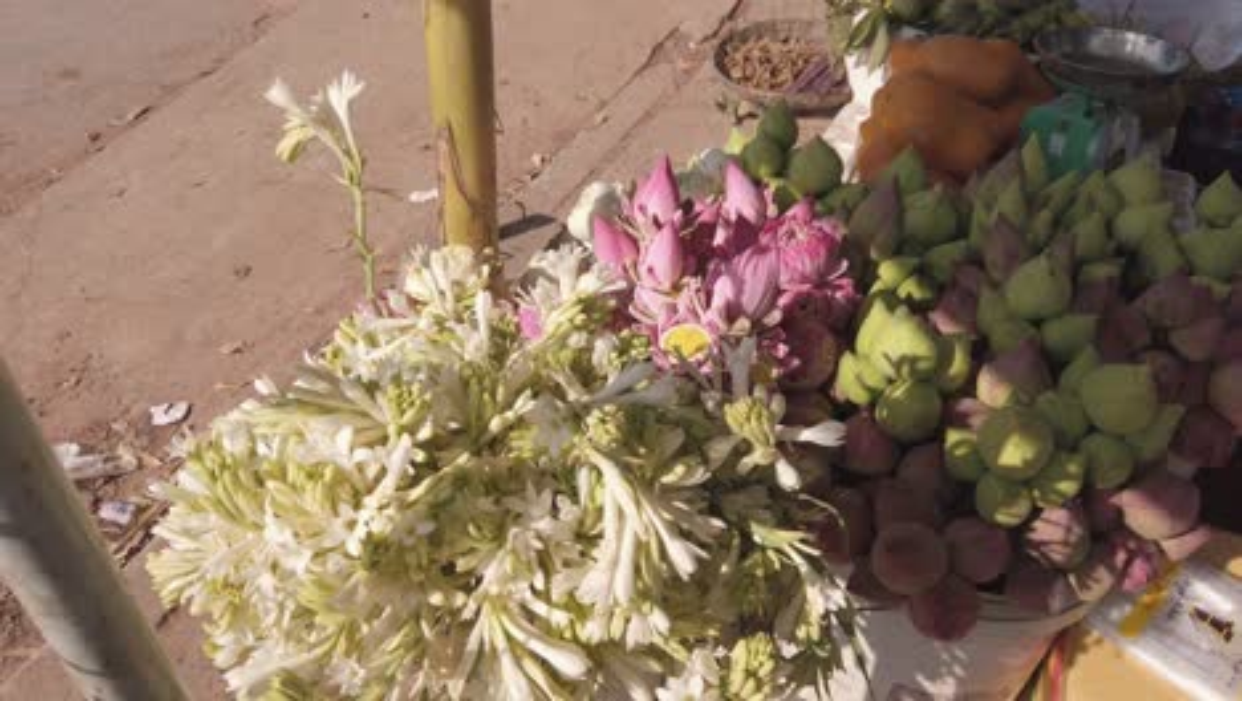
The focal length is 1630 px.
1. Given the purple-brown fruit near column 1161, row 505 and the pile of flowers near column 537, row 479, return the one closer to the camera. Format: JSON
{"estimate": "pile of flowers"}
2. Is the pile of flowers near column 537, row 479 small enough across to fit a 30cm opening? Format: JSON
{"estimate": false}
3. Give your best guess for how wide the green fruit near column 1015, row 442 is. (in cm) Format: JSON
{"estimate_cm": 5.5}
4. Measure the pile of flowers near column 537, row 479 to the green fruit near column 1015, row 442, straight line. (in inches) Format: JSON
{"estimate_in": 15.6}
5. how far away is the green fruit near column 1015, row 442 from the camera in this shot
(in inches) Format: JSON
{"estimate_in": 49.8}
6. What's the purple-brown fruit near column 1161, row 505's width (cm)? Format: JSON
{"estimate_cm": 6.3}
